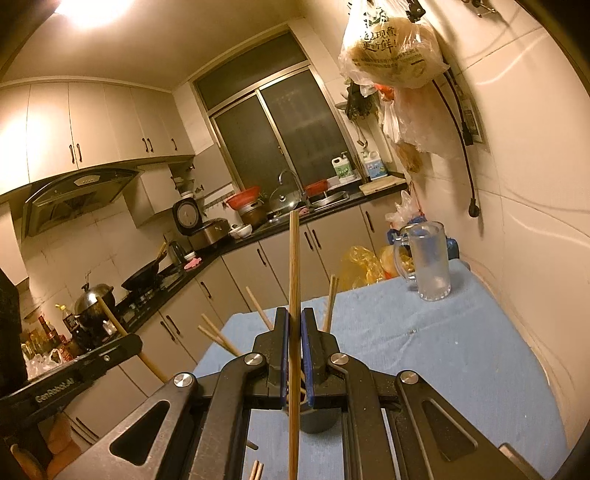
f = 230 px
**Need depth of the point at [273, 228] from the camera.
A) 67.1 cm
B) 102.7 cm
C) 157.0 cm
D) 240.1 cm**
C

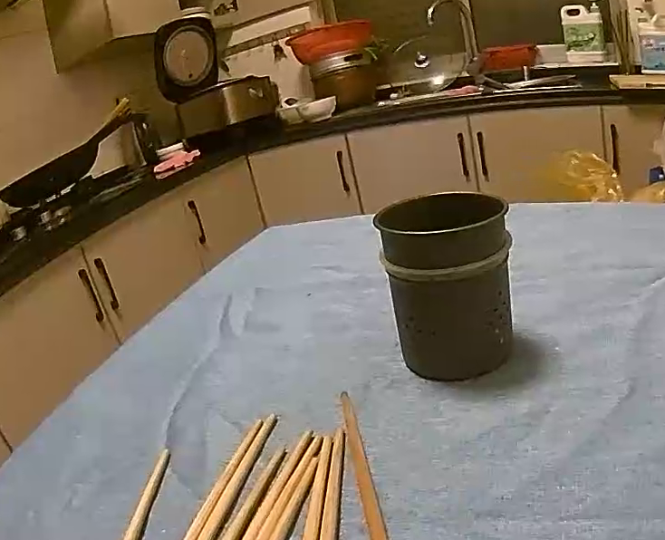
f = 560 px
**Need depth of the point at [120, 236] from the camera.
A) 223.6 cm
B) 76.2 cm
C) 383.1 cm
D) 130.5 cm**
D

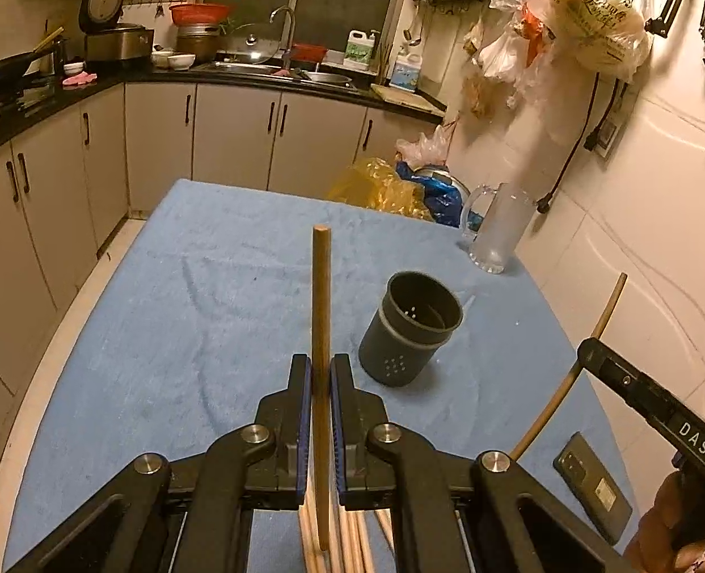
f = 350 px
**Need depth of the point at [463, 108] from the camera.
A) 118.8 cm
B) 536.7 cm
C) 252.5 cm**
A

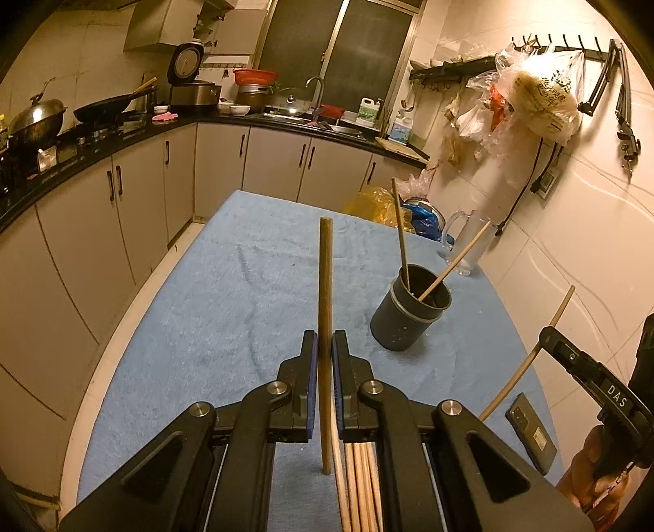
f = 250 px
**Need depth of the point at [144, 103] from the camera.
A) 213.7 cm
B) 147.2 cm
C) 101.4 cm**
C

